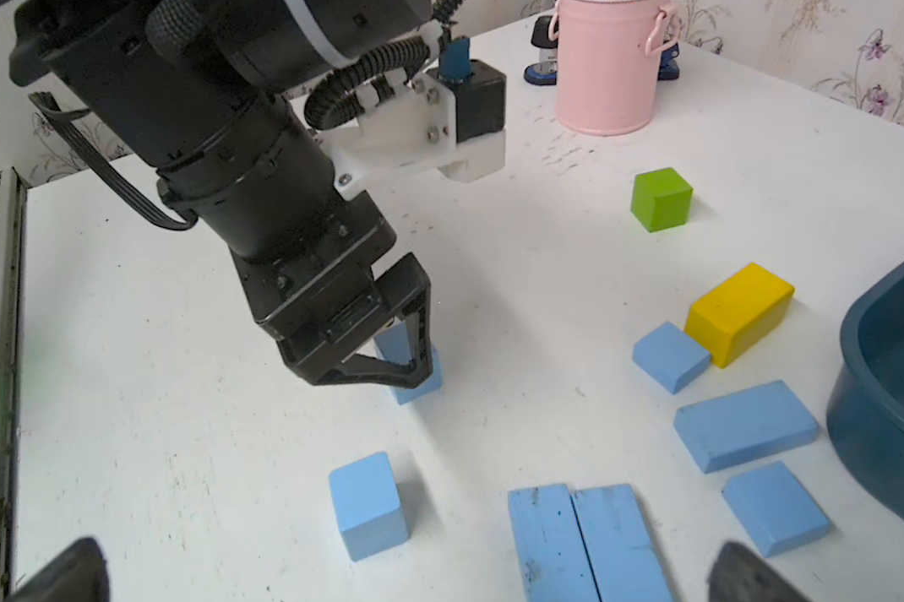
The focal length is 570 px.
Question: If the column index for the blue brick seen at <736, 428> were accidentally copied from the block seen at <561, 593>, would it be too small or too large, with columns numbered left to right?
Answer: Too small

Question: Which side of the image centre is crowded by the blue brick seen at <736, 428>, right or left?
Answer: Right

